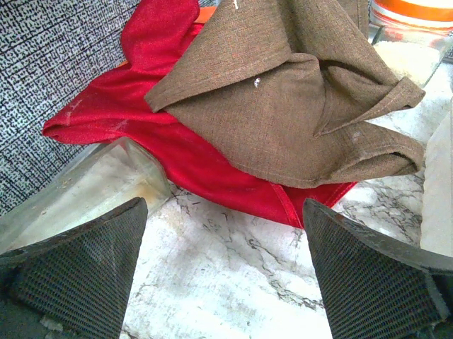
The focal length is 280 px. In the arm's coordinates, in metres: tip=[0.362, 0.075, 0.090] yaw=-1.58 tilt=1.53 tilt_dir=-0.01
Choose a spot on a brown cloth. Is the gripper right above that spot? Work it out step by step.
Brown cloth: at (280, 79)
Going straight down, the gripper lands at: (217, 260)
Offset right in the image ≈ 0.055 m
Offset up in the image ≈ 0.139 m
Image right, in the arm's axes = (cos(yaw), sin(yaw)) = (cos(-1.58), sin(-1.58)) = (-0.009, -1.000)
Image up, in the arm's axes = (-sin(yaw), cos(yaw)) = (1.000, -0.009)
Move = offset right × image right + offset up × image up = 0.055 × (-0.009, -1.000) + 0.139 × (1.000, -0.009) = (0.139, -0.056) m
Target = tip + move = (0.362, 0.075) + (0.139, -0.056) = (0.501, 0.019) m
Length of the move = √(0.139² + (-0.056)²) = 0.150 m
Lined up (within 0.02 m)? 0.150 ≥ 0.02, so no
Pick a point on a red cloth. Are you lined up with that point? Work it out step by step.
Red cloth: at (110, 111)
Going straight down, the gripper lands at: (217, 260)
Offset right in the image ≈ -0.104 m
Offset up in the image ≈ 0.130 m
Image right, in the arm's axes = (cos(yaw), sin(yaw)) = (cos(-1.58), sin(-1.58)) = (-0.009, -1.000)
Image up, in the arm's axes = (-sin(yaw), cos(yaw)) = (1.000, -0.009)
Move = offset right × image right + offset up × image up = -0.104 × (-0.009, -1.000) + 0.130 × (1.000, -0.009) = (0.131, 0.103) m
Target = tip + move = (0.362, 0.075) + (0.131, 0.103) = (0.493, 0.178) m
Length of the move = √(0.131² + 0.103²) = 0.167 m
Lined up (within 0.02 m)? 0.167 ≥ 0.02, so no
